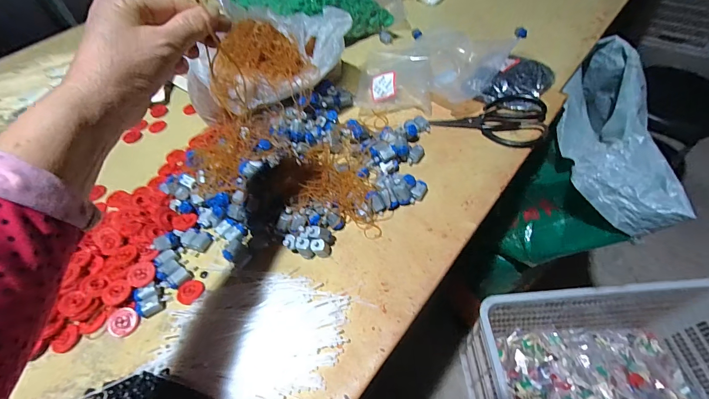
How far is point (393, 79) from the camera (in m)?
0.594
